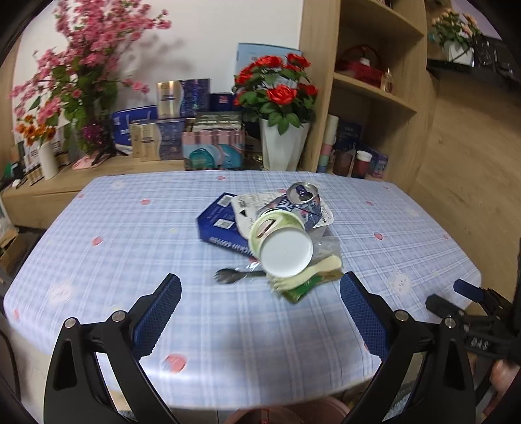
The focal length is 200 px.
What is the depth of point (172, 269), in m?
0.291
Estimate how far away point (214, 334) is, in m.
0.216
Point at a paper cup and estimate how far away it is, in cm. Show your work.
Pixel: (279, 240)
Edges: (261, 215), (301, 271)
Apparent size = sqrt((301 - 261)^2 + (271 - 215)^2) = 69 px
Actual size ≈ 9.5 cm
Depth = focal length * actual size / apparent size = 200 * 9.5 / 69 = 27.5 cm
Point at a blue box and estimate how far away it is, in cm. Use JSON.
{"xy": [216, 222], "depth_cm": 33.6}
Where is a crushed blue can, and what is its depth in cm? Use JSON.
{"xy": [301, 199], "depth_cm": 32.9}
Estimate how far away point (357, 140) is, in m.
0.887
